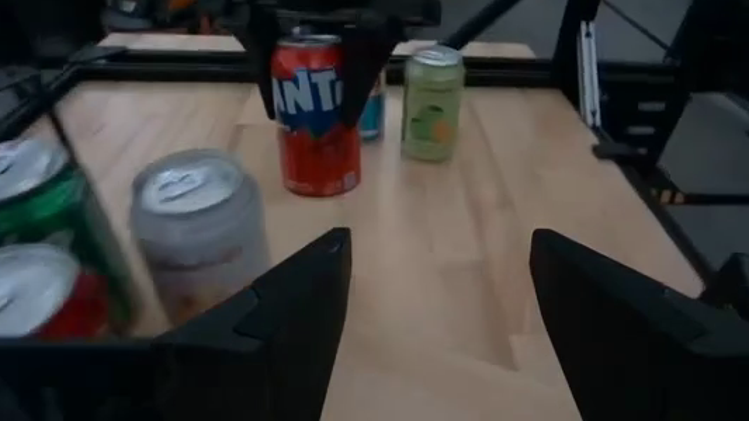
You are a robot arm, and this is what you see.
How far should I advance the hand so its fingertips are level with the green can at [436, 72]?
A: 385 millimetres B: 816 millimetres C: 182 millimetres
A
